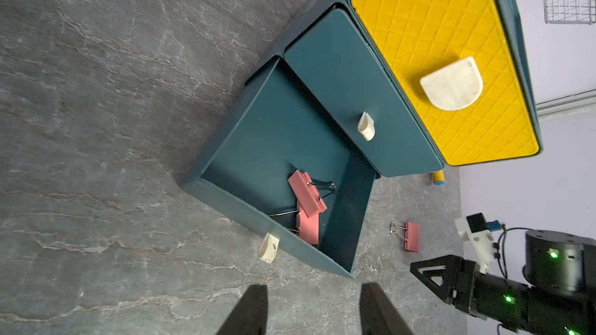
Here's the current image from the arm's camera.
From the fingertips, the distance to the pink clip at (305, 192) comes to 18.5 centimetres.
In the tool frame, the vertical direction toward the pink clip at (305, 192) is down.
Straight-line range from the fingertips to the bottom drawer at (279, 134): 21.6 centimetres.
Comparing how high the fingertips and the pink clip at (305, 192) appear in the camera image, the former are lower.
